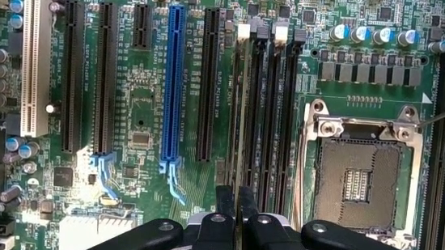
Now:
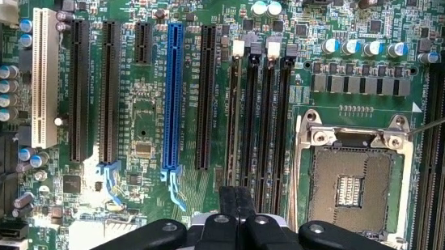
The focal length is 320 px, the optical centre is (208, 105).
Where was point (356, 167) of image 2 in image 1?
[364, 160]
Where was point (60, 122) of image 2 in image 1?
[51, 109]
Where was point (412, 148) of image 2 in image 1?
[421, 140]
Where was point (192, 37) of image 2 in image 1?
[194, 22]
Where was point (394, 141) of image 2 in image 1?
[404, 133]
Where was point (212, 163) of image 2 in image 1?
[213, 155]
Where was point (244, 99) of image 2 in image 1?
[249, 88]
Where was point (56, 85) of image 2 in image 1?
[48, 70]
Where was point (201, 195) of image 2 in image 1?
[202, 189]
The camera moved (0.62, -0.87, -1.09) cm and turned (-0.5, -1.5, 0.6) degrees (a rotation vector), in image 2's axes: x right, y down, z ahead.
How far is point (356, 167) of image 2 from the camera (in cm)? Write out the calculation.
Same point in image 1: (364, 160)
Lens distortion: small
Without the rotation = (364, 160) rotated by (0.5, 1.5, -0.6) degrees = (375, 156)
Shift in x = 375 - 356 = 19 px
Pixels from centre = 375 - 208 = 167 px
Depth = (focal length * move right - pixels from centre * move ahead) / shift = (320 * 0.62 - 167 * (-1.09)) / 19 = (198.4 - (-182.03)) / 19 = 380.43 / 19 = 20.0 cm
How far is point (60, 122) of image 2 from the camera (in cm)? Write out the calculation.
Same point in image 1: (51, 109)
Lens distortion: small
Without the rotation = (51, 109) rotated by (0.5, 1.5, -0.6) degrees = (61, 108)
Shift in y = 108 - 122 = -14 px
Pixels from centre = 108 - 105 = 3 px
Depth = (focal length * move down - pixels from centre * move ahead) / shift = (320 * (-0.87) - 3 * (-1.09)) / (-14) = (-278.4 - (-3.27)) / (-14) = -275.13 / (-14) = 19.7 cm
